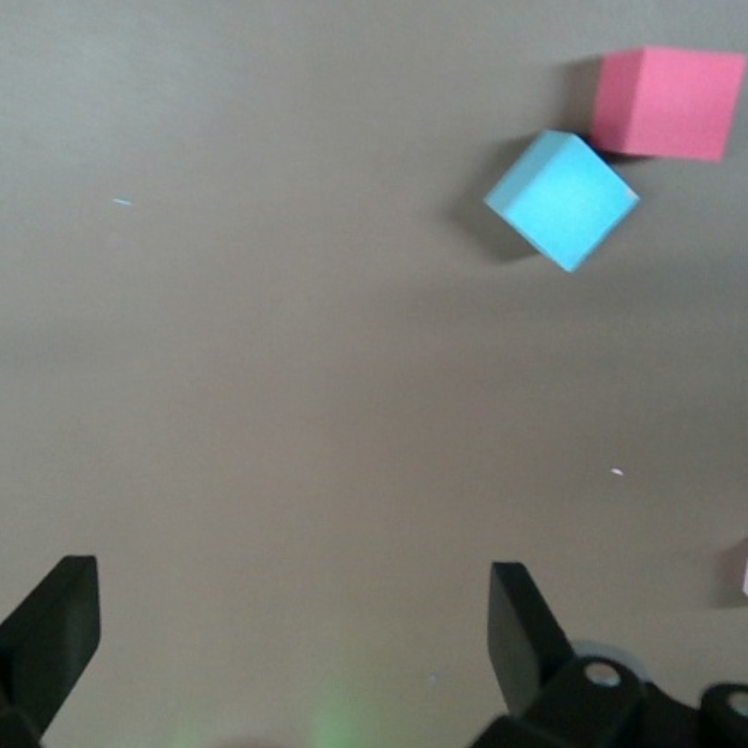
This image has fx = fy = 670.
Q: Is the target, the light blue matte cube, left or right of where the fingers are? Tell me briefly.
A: Right.
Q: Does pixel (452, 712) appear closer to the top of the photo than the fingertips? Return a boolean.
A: False.
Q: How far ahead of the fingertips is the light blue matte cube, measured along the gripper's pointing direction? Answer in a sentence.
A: I'd say 254 mm.
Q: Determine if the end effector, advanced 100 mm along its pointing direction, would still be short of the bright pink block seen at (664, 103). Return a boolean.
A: true
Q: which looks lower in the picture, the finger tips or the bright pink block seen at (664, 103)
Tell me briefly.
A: In the picture, the finger tips appear lower than the bright pink block seen at (664, 103).
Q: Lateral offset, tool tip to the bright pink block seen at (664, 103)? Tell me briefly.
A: Just about 202 mm to the right.
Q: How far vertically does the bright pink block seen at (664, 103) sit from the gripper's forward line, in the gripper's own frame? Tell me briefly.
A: 182 mm up in the tool frame.
